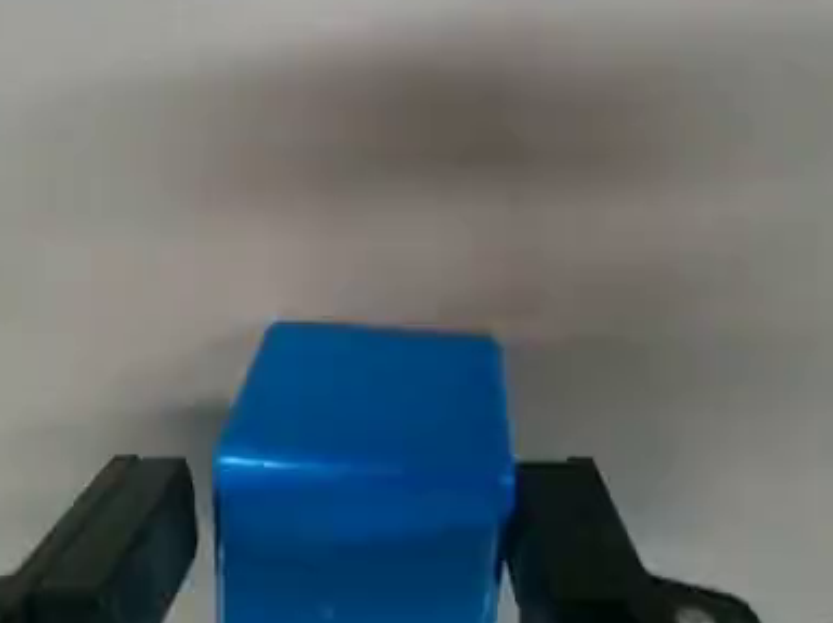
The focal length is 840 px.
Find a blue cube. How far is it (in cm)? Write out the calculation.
Location: (366, 451)
Edge pixels: (214, 492), (507, 515)
Size in the image = √((507 − 214)² + (515 − 492)²) = 294 px
True size ≈ 4.8 cm
Depth = focal length × true size / size in the image = 840 × 4.8 / 294 = 13.7 cm
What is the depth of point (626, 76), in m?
0.158
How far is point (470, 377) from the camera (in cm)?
16.0
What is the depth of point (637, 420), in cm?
18.4
